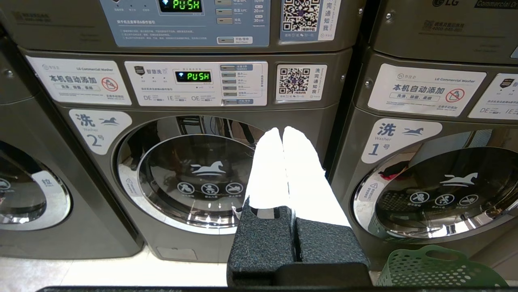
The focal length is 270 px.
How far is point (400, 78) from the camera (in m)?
0.52
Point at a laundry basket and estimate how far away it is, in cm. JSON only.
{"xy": [412, 269], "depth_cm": 98.0}
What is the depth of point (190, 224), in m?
0.93
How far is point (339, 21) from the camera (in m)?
0.47
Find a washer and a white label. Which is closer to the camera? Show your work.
Washer: at (423, 171), depth ≈ 71.7 cm
White label: at (412, 90), depth ≈ 53.9 cm
Compare the depths: 53.9 < 71.7
Closer: white label
